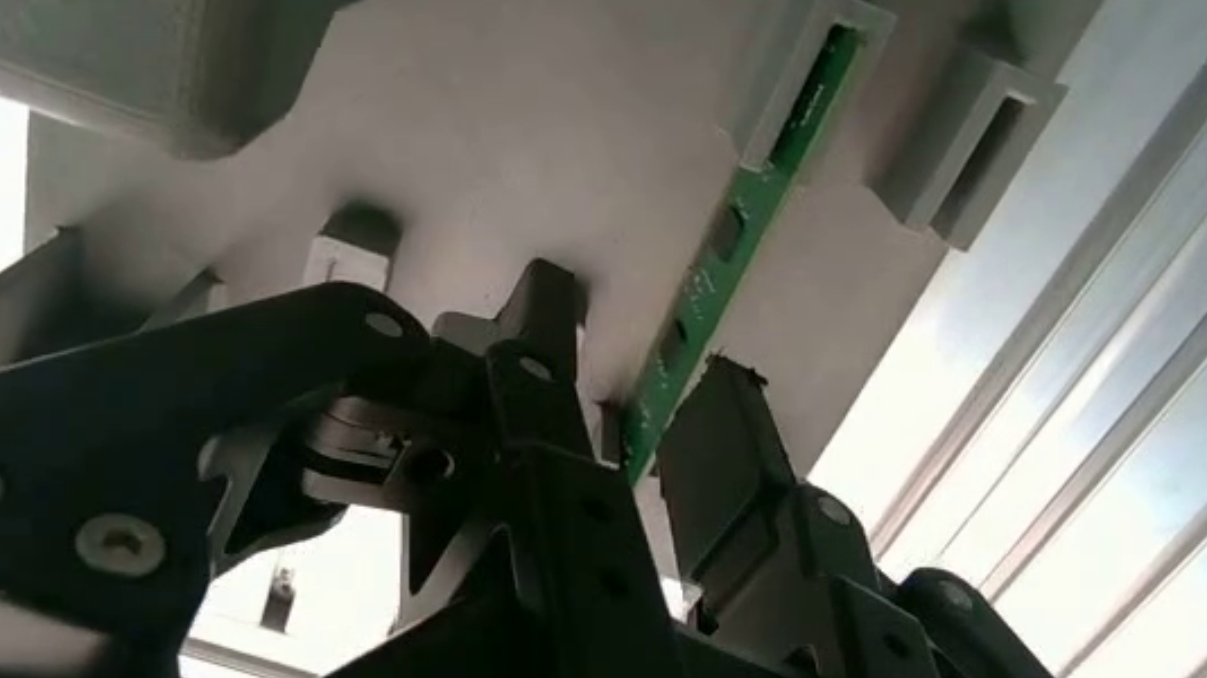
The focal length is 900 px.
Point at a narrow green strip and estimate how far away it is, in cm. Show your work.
Position in the image: (751, 204)
Edges: (623, 452), (844, 27)
Apparent size = sqrt((844 - 623)^2 + (452 - 27)^2) = 479 px
Physical size: about 10.6 cm
Distance from the camera = focal length * physical size / apparent size = 900 * 10.6 / 479 = 19.9 cm
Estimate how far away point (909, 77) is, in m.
0.18
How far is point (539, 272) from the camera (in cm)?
15.0
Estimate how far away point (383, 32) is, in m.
0.19
